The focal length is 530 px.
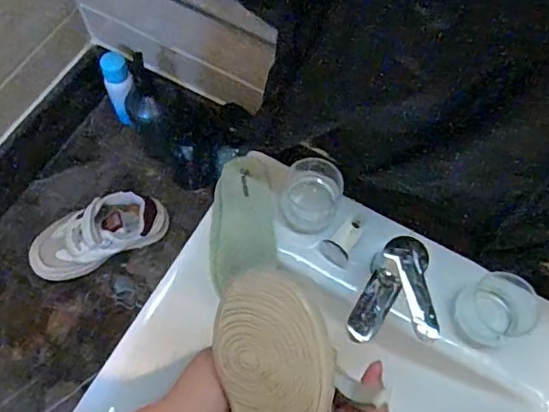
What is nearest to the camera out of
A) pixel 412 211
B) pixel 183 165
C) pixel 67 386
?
pixel 412 211

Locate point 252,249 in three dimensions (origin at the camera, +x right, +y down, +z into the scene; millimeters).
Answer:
(-28, 55, 669)

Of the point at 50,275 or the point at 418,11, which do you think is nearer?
the point at 418,11

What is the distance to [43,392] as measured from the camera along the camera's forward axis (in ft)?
2.32

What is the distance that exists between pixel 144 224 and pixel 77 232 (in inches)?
3.78

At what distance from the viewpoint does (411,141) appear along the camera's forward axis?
62.9 cm

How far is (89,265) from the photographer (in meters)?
0.74

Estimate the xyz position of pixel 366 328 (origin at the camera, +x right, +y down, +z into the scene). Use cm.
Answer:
(9.9, 13.2, 57.4)

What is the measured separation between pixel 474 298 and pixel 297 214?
23.3 cm

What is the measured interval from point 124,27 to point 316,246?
1.389 feet

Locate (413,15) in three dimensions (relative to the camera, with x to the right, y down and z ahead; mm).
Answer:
(152, -208, 580)

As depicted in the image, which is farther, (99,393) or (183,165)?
(183,165)

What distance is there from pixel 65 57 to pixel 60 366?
0.44 m

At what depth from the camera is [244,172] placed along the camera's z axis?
0.68 meters

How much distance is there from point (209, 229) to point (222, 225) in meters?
0.02

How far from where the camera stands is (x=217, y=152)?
780mm

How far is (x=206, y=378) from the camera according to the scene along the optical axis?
1.339 ft

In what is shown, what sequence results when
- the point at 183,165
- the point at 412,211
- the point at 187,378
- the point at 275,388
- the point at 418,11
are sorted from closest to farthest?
1. the point at 275,388
2. the point at 187,378
3. the point at 418,11
4. the point at 412,211
5. the point at 183,165

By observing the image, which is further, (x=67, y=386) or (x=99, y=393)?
(x=67, y=386)

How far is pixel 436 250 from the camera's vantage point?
64.6cm

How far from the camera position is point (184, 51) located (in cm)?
74.1

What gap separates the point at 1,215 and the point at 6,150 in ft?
0.34

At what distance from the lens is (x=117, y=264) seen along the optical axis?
0.78 metres
